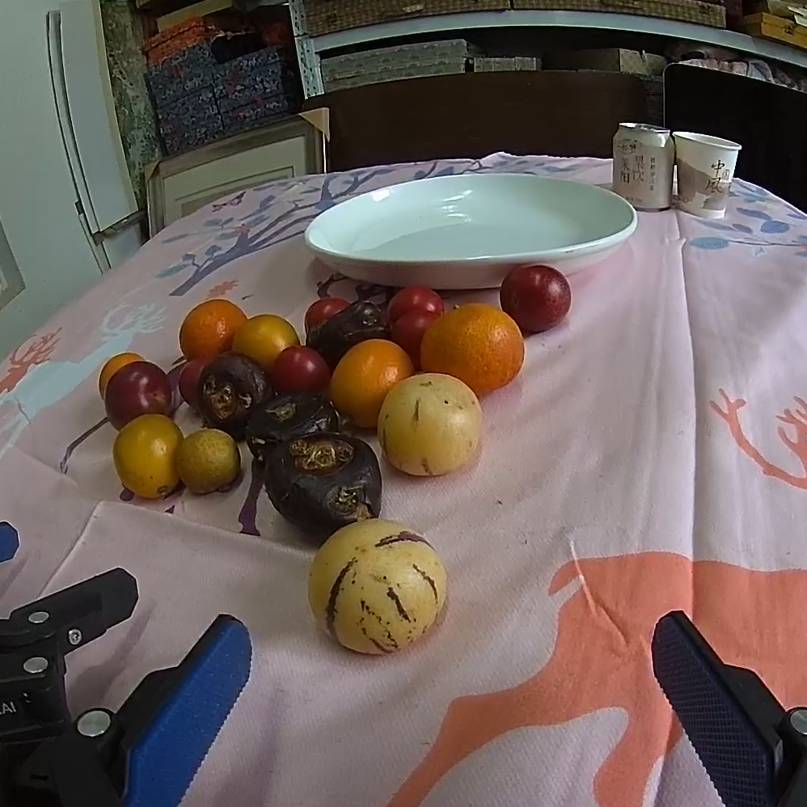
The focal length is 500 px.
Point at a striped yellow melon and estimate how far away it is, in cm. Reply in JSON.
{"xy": [378, 586], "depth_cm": 13.0}
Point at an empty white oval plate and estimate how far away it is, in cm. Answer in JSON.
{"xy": [471, 228], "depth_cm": 38.9}
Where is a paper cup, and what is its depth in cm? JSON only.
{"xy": [706, 171], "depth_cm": 37.3}
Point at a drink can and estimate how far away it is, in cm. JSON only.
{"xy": [643, 166], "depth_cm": 39.6}
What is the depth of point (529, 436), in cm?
20.8
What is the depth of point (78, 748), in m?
0.05
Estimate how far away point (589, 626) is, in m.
0.14
